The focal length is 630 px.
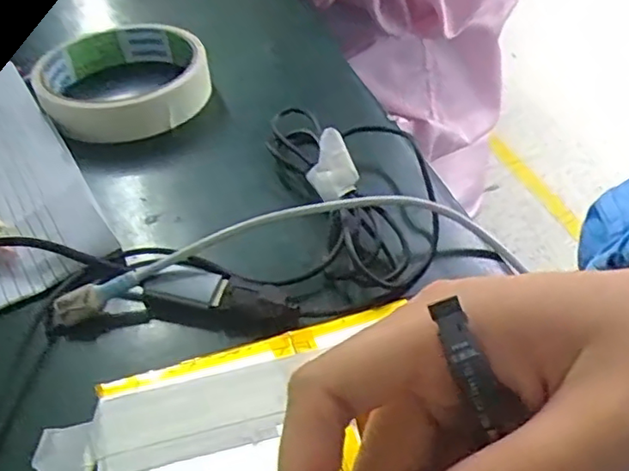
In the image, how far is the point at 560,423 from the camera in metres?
0.133

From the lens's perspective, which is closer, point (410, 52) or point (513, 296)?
point (513, 296)

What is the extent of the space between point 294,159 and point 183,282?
0.084m

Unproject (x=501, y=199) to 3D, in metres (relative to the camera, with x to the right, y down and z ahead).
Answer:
(0.419, -0.080, 1.417)

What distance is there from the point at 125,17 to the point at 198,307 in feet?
1.610

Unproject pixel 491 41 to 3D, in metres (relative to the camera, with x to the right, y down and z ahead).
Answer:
(0.208, -0.228, 0.743)

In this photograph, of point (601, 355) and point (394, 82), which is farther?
point (394, 82)

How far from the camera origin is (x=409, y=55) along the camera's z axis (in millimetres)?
691

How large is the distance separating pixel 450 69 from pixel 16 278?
0.598m

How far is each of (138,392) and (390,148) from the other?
15.8 cm

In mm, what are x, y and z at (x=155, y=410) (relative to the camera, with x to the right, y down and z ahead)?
(-50, 55, 199)

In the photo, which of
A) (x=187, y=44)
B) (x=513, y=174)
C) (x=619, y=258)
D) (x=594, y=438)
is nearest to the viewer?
(x=594, y=438)

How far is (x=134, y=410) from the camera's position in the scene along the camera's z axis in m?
0.199

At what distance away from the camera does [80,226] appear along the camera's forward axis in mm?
259

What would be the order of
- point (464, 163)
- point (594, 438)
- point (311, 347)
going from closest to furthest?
point (594, 438) < point (311, 347) < point (464, 163)

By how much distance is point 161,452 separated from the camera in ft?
0.619

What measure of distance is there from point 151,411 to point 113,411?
0.47 inches

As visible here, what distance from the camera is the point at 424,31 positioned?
1.961ft

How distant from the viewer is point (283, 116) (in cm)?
30.6

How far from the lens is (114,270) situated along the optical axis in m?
0.243

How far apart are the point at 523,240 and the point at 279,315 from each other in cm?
123.0

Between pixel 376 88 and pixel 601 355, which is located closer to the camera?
pixel 601 355

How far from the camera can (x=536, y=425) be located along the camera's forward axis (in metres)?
0.136
